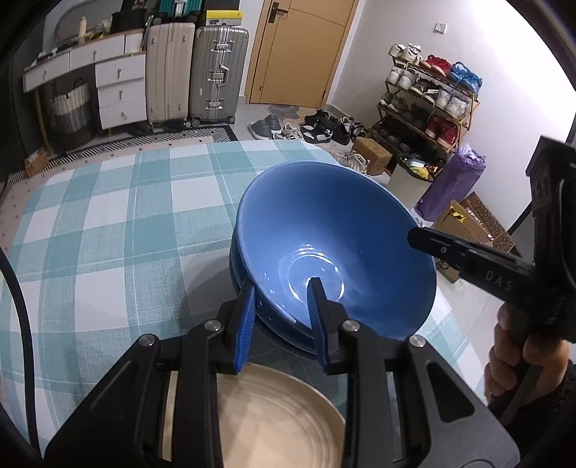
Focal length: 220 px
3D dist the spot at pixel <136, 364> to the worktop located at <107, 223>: 32.4cm
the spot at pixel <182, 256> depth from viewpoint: 28.0cm
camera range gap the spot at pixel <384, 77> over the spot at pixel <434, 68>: 72.9cm
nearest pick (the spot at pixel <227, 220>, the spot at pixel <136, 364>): the spot at pixel <136, 364>
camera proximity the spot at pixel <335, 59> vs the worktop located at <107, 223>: the worktop located at <107, 223>
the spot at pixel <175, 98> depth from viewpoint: 136.7cm
